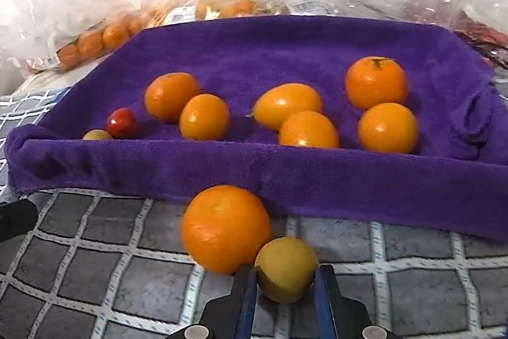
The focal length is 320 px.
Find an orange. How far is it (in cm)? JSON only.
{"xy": [227, 225], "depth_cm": 12.5}
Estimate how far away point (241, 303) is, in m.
0.094
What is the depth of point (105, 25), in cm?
35.1
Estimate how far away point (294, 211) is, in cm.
15.6
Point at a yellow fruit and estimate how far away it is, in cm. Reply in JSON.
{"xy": [286, 264], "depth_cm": 11.5}
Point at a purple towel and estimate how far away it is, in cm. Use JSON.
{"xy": [468, 179], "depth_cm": 12.8}
